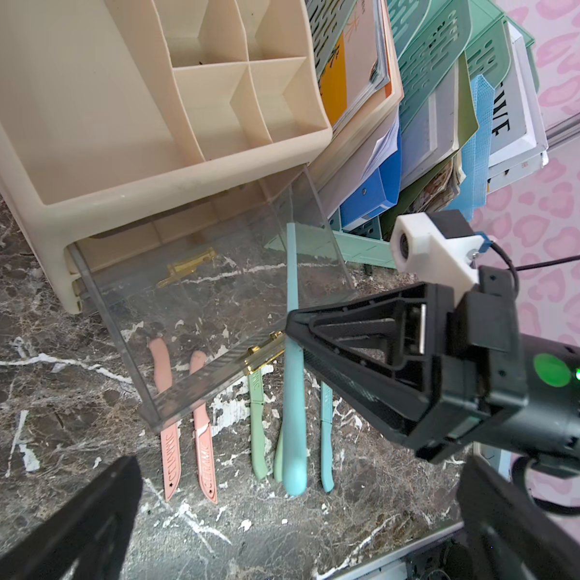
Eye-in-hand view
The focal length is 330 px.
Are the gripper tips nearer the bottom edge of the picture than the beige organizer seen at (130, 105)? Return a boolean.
True.
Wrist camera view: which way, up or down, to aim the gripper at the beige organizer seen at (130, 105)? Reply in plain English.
In the picture, up.
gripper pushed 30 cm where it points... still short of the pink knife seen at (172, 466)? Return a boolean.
false
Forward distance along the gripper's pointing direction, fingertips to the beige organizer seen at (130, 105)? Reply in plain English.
It's 16.3 cm.
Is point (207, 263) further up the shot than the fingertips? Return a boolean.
True.
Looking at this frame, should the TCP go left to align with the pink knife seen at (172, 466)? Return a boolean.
true
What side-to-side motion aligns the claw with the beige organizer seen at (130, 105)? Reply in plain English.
I'd say 10.3 cm left.
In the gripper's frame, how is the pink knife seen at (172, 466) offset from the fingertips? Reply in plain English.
Go 14.4 cm left, 24.9 cm down and 18.4 cm forward.
